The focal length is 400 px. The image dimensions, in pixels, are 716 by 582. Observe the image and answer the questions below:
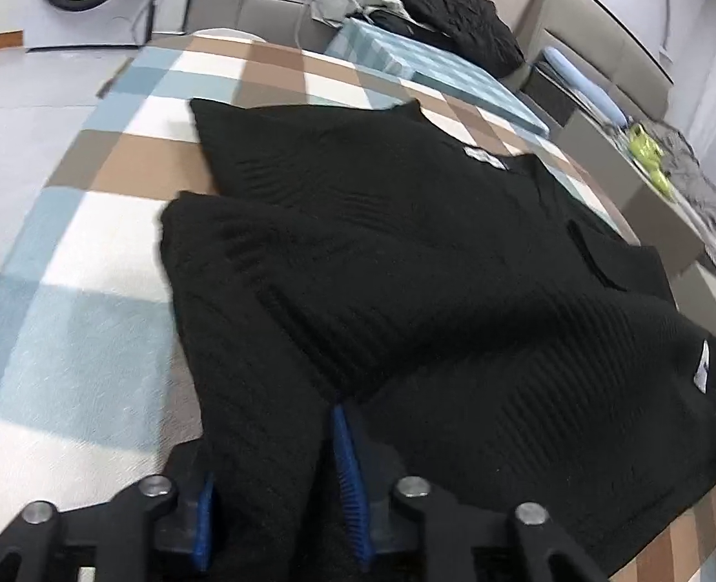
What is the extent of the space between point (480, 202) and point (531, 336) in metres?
0.156

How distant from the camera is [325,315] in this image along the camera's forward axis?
0.155 meters

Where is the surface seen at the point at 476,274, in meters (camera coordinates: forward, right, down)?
(0.201, 0.062, -0.009)

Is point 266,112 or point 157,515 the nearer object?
point 157,515

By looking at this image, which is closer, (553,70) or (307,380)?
(307,380)

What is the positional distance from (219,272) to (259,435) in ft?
0.222

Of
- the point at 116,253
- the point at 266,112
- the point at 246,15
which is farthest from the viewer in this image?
the point at 246,15

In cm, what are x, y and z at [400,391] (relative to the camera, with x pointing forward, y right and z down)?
(16.5, 1.9, 4.2)

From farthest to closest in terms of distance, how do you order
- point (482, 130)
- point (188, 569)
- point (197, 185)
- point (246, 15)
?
point (246, 15), point (482, 130), point (197, 185), point (188, 569)

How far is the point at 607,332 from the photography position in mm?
199

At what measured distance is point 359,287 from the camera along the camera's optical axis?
173 millimetres

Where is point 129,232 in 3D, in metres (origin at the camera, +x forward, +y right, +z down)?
(0.188, -0.121, -0.033)

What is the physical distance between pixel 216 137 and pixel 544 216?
0.317 metres

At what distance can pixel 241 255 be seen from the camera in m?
0.159

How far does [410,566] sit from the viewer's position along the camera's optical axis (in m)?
0.066

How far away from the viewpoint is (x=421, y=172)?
0.302m

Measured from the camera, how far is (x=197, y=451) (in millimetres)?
94

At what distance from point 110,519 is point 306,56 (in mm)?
546

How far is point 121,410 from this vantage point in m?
0.133

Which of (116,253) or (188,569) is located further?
(116,253)

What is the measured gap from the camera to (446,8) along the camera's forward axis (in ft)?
4.896

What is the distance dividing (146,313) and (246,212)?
0.065 m

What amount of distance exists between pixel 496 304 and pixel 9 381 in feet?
0.741
